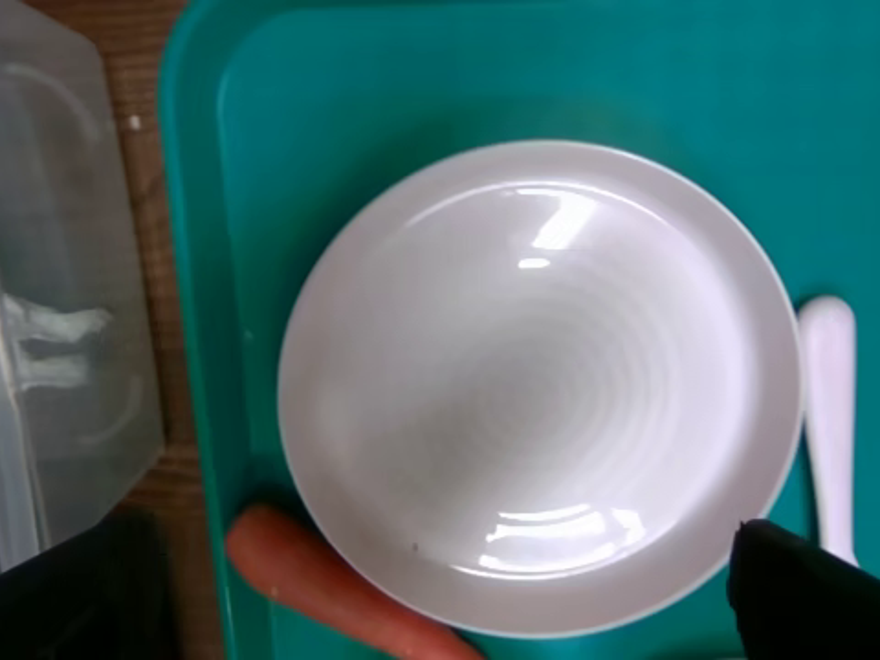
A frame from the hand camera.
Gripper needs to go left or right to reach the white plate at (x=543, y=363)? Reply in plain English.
To bring the tool in line with the white plate at (x=543, y=363), nudge it right.
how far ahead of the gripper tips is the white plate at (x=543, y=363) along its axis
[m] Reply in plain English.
The remaining forward travel before the fingers are even with the white plate at (x=543, y=363) is 0.127 m.
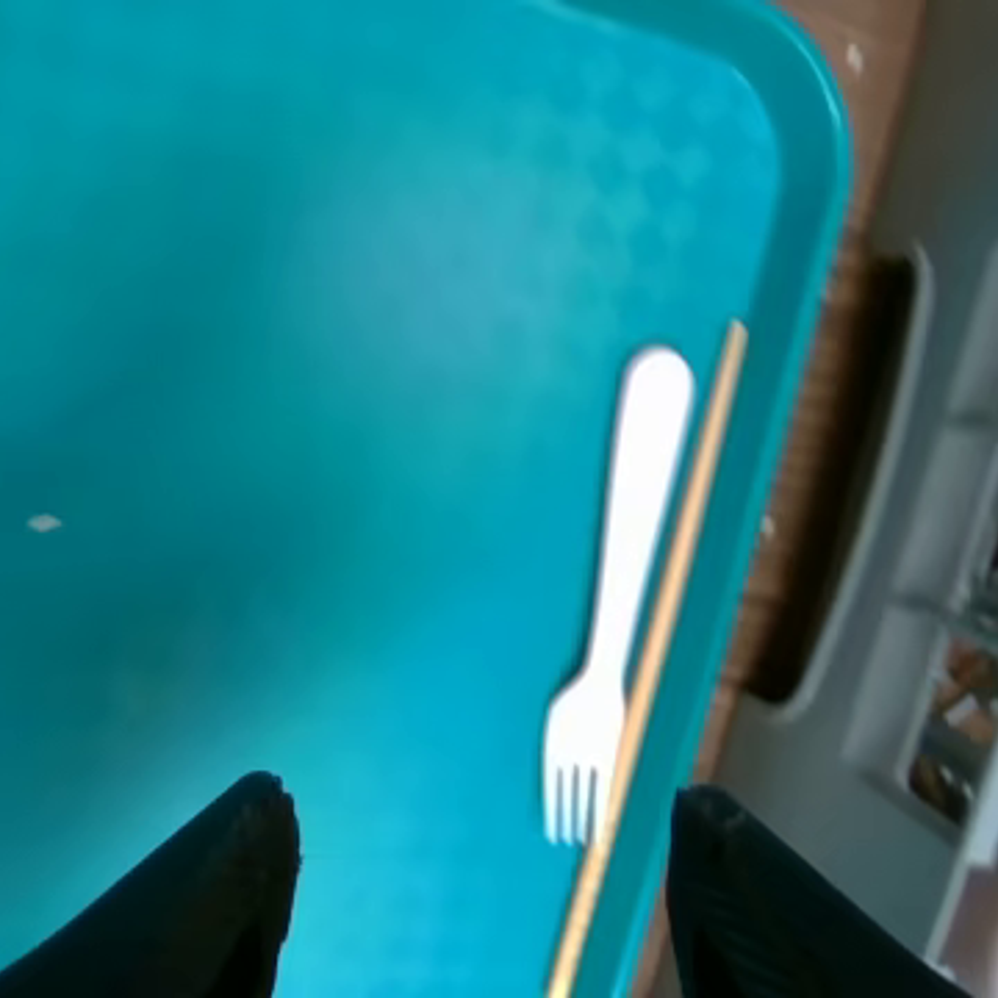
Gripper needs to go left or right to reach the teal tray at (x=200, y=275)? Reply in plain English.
To bring the tool in line with the teal tray at (x=200, y=275), nudge it left.
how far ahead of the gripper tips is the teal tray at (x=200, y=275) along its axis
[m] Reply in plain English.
The remaining forward travel before the fingers are even with the teal tray at (x=200, y=275) is 0.179 m.
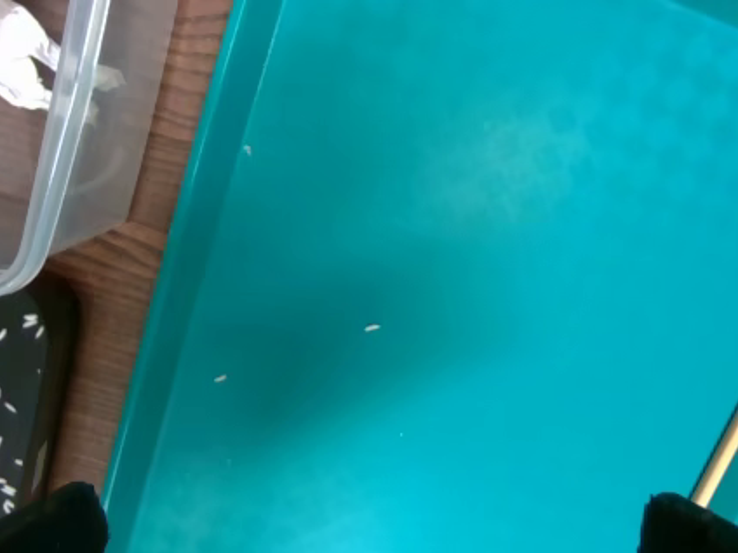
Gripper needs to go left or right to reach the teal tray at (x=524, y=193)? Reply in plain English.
To bring the tool in line with the teal tray at (x=524, y=193), nudge it right.
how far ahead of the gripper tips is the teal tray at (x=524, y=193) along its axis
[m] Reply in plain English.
The remaining forward travel before the fingers are even with the teal tray at (x=524, y=193) is 0.179 m.
